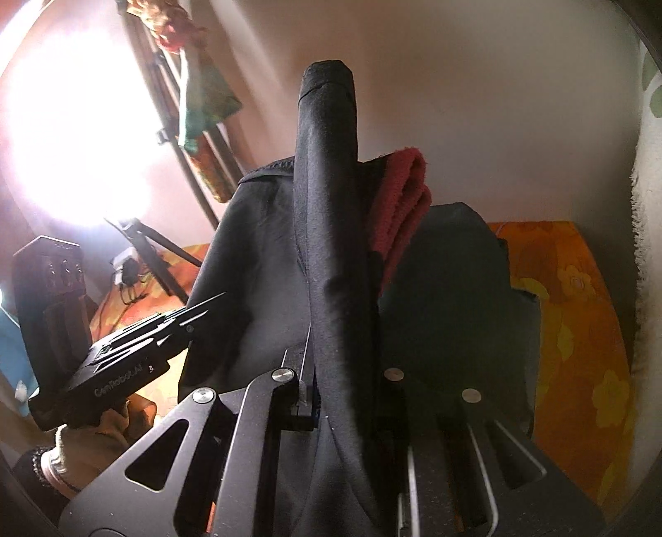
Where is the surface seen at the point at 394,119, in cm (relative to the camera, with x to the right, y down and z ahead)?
(6.2, -14.6, 22.4)

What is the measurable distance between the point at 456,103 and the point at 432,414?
9.95 inches

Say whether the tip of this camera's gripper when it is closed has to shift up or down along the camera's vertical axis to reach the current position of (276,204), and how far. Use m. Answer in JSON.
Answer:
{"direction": "up", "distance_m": 0.080}

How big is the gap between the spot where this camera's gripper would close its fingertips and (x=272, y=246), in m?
0.08

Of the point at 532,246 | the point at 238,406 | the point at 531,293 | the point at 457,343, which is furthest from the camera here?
the point at 532,246

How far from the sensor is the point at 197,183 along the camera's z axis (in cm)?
28.6

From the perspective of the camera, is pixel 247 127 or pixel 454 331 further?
pixel 247 127

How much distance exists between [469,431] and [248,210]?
0.18 meters

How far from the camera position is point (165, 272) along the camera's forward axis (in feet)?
1.08

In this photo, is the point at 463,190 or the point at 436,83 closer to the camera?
the point at 436,83

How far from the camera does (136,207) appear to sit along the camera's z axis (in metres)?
0.42

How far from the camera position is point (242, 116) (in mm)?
268

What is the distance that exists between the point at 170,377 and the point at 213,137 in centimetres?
33.7

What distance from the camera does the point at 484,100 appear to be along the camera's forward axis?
175 mm

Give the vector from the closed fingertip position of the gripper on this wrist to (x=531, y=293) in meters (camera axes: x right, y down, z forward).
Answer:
(0.172, -0.010, 0.042)

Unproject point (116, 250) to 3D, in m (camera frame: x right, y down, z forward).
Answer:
(-0.631, -0.039, 0.544)

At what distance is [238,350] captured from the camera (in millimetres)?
141

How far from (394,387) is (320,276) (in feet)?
0.15

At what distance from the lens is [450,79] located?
172 millimetres

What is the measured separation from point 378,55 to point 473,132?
4.78 inches

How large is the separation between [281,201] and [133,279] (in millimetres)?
620

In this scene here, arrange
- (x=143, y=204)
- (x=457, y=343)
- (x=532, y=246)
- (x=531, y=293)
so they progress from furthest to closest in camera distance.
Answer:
(x=143, y=204) → (x=532, y=246) → (x=531, y=293) → (x=457, y=343)

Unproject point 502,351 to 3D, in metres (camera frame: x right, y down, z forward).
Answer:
(0.095, 0.050, 0.114)

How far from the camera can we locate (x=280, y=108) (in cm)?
24.7

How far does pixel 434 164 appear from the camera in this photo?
24.9 centimetres

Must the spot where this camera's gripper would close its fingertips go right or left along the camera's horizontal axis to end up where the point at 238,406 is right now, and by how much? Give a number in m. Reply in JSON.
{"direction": "left", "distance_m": 0.030}
